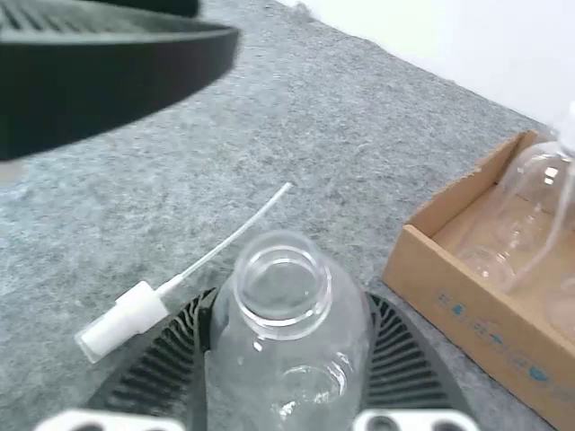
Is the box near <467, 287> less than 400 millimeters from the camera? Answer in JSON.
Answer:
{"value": true}
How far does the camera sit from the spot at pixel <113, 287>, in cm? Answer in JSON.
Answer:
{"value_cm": 23.4}
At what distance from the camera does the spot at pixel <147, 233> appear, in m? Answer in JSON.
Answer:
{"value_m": 0.263}
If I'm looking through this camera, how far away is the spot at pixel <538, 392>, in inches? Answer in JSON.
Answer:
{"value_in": 7.9}
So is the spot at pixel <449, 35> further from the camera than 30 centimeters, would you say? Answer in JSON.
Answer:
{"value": true}
